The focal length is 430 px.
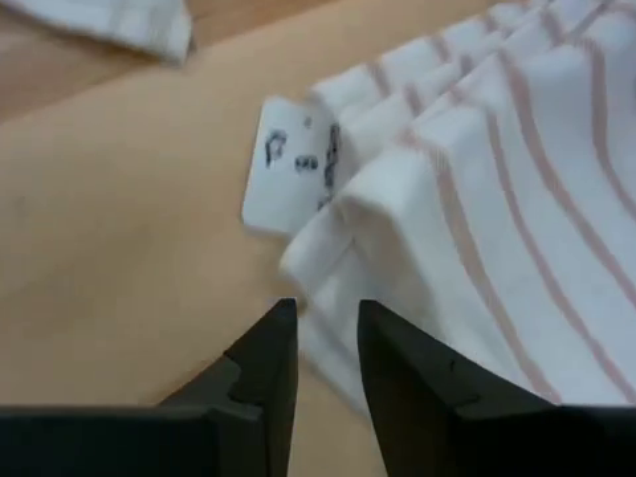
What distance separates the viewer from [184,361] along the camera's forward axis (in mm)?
124

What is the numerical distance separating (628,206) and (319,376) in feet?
0.47

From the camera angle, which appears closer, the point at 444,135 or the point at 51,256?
the point at 51,256

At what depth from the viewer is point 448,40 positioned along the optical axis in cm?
17.1

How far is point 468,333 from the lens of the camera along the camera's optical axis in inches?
5.61

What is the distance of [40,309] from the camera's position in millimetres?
114

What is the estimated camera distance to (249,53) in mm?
151

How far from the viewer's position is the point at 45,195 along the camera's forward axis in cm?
12.0

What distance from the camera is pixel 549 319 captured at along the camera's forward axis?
15.9 cm

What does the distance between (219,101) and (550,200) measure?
128 mm

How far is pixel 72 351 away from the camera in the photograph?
114 mm

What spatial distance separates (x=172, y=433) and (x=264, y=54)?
14.4cm

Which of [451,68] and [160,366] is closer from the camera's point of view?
[160,366]

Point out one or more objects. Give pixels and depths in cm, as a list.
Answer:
- small white label (293, 167): 14.7 cm

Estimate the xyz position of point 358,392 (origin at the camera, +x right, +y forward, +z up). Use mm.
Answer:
(13, 140, -50)

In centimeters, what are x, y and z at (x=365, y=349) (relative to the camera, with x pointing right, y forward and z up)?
(1.0, 9.6, -2.5)

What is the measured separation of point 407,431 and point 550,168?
134 millimetres
